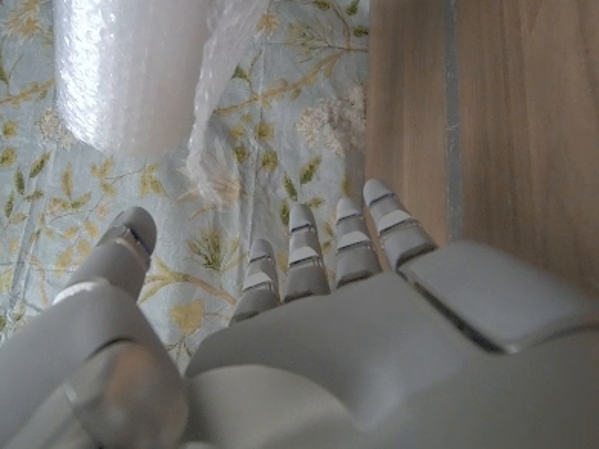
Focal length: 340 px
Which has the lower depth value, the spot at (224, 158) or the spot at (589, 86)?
spot at (589, 86)
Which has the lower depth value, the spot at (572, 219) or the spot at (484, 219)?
spot at (572, 219)
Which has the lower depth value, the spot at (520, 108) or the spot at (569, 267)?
spot at (569, 267)
